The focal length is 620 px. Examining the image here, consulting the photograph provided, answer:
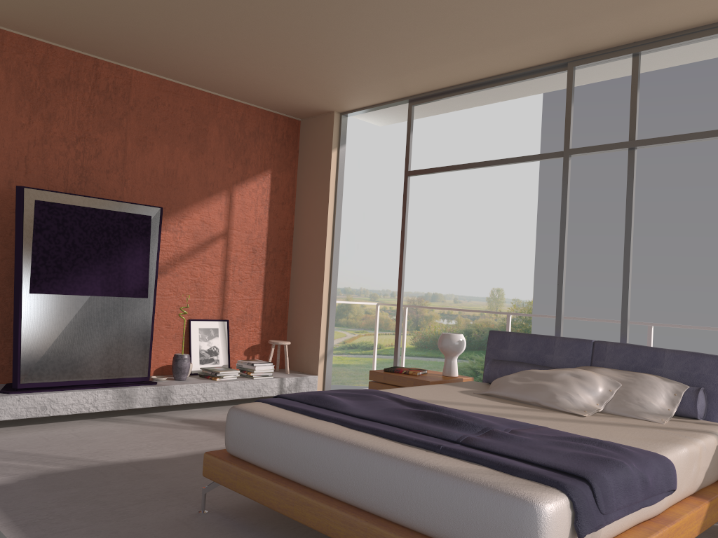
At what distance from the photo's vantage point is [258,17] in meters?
4.56

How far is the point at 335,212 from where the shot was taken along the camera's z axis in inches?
268

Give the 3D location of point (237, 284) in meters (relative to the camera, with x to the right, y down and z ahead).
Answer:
(-1.30, 0.16, 6.64)

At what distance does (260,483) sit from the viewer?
2878 mm

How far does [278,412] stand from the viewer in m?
3.08

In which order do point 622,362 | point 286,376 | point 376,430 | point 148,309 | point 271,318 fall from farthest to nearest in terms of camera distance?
point 271,318, point 286,376, point 148,309, point 622,362, point 376,430

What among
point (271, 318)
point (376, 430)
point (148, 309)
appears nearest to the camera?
point (376, 430)

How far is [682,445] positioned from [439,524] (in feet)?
4.58

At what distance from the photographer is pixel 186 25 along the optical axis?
4782 millimetres

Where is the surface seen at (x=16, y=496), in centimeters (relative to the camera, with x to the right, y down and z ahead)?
(-181, 120, 329)

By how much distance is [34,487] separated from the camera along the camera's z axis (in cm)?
344

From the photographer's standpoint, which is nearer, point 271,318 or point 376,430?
point 376,430

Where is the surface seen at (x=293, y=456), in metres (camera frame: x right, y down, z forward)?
(-0.29, 0.84, 2.78)

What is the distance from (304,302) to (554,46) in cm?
367

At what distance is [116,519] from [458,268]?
71.3 ft

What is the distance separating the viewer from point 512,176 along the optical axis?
24462mm

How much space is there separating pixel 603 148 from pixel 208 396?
4.00 metres

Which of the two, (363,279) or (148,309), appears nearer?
(148,309)

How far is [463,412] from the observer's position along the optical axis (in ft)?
10.6

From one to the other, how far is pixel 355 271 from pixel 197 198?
57.7 feet

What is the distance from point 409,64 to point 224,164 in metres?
2.30

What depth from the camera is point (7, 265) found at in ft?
16.7

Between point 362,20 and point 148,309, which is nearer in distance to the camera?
point 362,20
